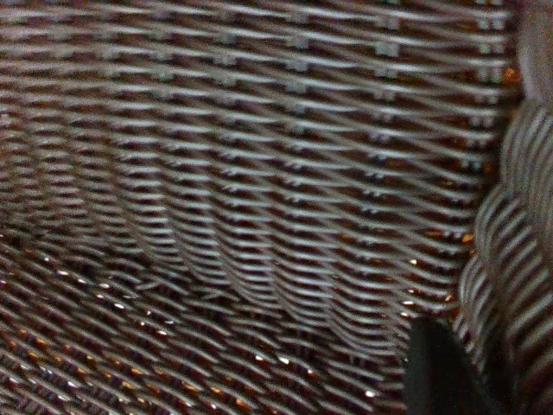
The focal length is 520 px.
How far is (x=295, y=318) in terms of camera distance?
9.51 inches

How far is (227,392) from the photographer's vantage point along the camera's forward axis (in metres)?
0.234
